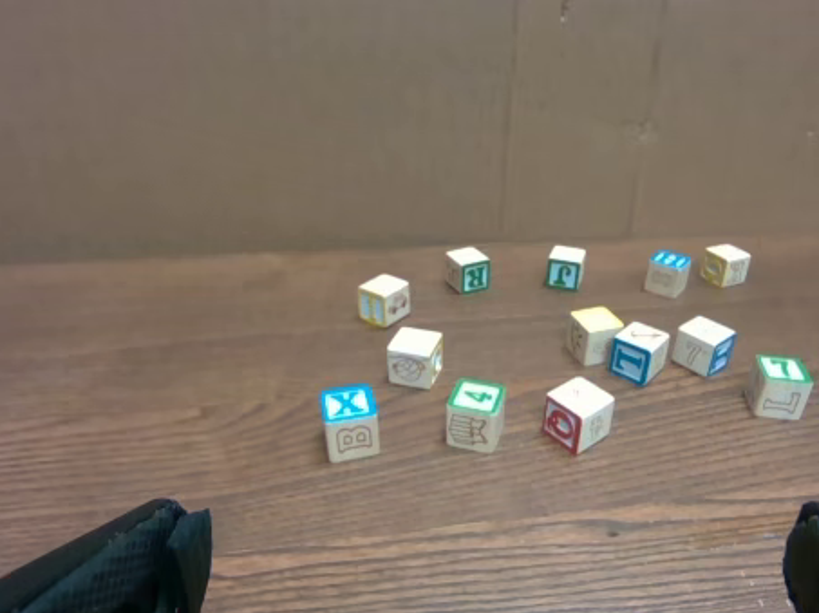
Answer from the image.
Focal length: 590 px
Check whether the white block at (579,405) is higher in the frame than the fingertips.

yes

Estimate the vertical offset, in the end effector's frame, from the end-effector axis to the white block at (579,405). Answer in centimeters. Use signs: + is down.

+12.3

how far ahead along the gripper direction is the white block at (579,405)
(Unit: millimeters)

222

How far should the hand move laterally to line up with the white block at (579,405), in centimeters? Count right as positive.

+6.2

